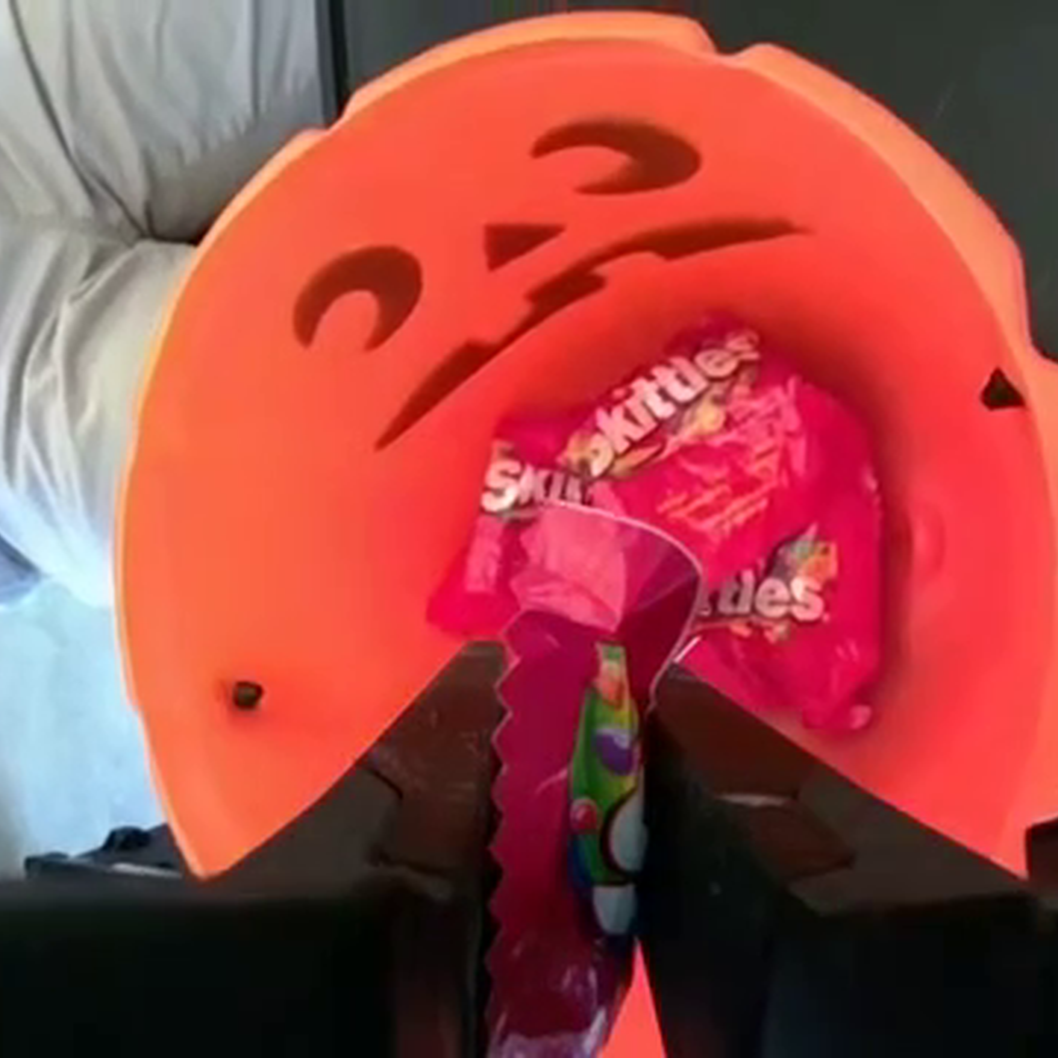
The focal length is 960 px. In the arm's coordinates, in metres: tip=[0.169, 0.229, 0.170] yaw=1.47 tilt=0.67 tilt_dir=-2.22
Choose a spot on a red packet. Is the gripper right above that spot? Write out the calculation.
Red packet: at (559, 747)
Where the gripper would land: (840, 587)
Gap right in the picture ~ 0.011 m (measured parallel to the ground, though from here the point appears left of the landing spot)
Gap up in the picture ~ -0.001 m
Picture right, in the arm's axes = (cos(yaw), sin(yaw)) = (cos(1.47), sin(1.47)) = (0.101, 0.995)
Picture up, in the arm's axes = (-sin(yaw), cos(yaw)) = (-0.995, 0.101)
Move = gap right * picture right + gap up * picture up = 0.011 * (0.101, 0.995) + (-0.001) * (-0.995, 0.101) = (0.002, 0.011) m
Goal = tip + move = (0.169, 0.229) + (0.002, 0.011) = (0.171, 0.240) m
Distance to move = sqrt(0.002**2 + 0.011**2) = 0.011 m
Lined up (within 0.02 m)? 0.011 < 0.02, so yes
